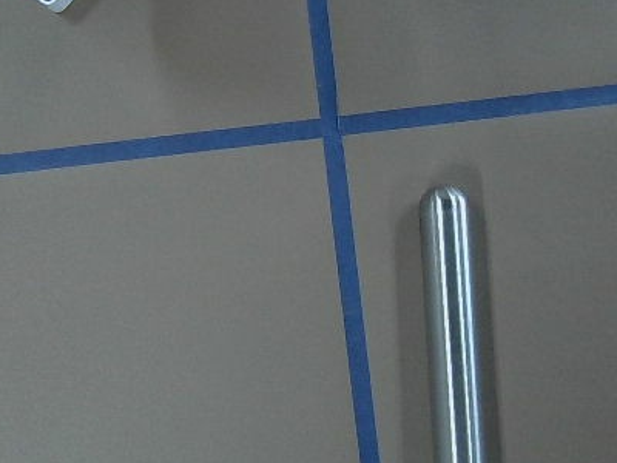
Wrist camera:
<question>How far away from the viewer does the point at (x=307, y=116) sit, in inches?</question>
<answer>14.1 in</answer>
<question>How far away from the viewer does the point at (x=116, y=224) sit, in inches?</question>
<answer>14.1 in</answer>
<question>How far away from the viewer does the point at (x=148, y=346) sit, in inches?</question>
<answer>14.1 in</answer>
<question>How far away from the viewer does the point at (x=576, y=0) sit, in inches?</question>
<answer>14.1 in</answer>
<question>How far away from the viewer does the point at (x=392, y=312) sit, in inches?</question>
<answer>14.2 in</answer>
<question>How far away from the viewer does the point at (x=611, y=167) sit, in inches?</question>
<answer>14.2 in</answer>
